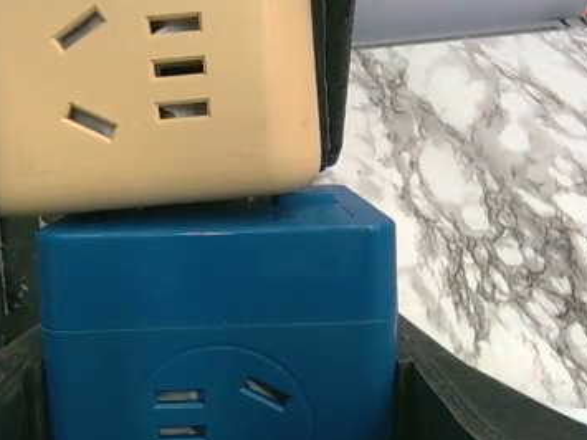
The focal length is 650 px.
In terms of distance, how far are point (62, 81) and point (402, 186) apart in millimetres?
498

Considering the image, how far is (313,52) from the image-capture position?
0.348 feet

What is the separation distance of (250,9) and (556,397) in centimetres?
43.3

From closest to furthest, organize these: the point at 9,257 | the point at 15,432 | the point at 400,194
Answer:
the point at 15,432 < the point at 9,257 < the point at 400,194

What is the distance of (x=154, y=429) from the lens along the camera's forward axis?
10.4 centimetres

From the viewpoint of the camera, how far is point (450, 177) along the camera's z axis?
0.594 metres

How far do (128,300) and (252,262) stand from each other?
0.067 feet

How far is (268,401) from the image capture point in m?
0.105

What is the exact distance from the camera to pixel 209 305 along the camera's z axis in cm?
10.1

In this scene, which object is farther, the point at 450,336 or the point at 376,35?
the point at 376,35

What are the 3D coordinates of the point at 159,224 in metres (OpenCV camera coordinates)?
(-0.022, 0.001, 0.104)

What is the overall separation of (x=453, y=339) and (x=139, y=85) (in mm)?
418

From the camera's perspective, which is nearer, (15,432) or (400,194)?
(15,432)

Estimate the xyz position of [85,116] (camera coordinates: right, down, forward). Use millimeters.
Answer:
(-32, -16, 99)

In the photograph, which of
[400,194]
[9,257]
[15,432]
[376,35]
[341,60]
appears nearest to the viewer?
[15,432]

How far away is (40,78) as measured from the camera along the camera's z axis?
3.81 inches

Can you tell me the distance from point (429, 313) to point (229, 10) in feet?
1.373

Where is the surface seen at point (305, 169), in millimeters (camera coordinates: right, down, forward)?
(2, -8, 104)

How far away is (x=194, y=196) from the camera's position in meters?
0.103

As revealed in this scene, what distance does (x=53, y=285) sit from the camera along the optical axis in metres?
0.099

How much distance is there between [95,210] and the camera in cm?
10.3

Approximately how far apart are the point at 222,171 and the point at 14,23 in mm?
38

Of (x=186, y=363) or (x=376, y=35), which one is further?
(x=376, y=35)
